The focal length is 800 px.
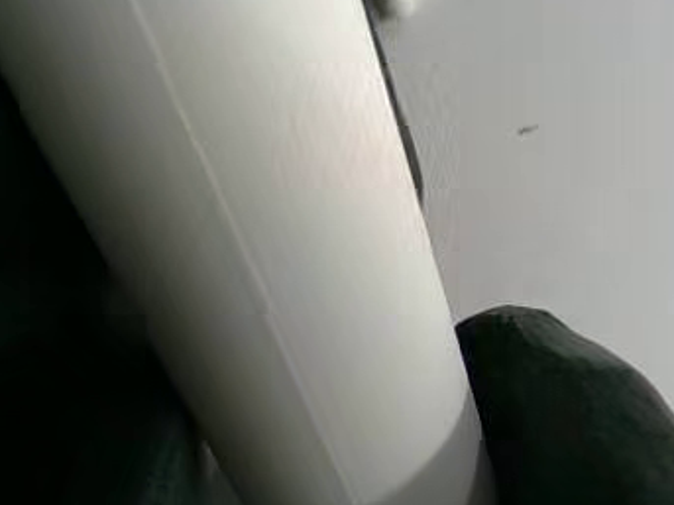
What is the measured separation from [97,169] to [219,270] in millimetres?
13

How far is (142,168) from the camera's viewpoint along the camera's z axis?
0.206 feet

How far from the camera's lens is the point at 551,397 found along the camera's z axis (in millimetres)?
72

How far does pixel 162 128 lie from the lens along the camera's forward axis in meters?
0.06

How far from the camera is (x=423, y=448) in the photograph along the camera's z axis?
0.240ft

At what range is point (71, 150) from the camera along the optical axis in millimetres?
63

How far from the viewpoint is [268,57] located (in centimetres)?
6.1

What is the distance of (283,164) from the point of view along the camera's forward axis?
6.2 centimetres

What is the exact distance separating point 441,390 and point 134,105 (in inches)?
1.46

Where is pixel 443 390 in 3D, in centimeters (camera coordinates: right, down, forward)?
(1.0, 1.3, 7.4)

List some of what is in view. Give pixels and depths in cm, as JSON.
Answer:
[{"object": "leg", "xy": [232, 203], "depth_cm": 6.3}]

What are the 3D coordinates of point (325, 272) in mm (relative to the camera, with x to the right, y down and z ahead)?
(-1, 2, 65)

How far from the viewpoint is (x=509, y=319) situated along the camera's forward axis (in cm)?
8.6

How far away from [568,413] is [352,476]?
0.02 m

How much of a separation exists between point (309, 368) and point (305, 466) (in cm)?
1.0
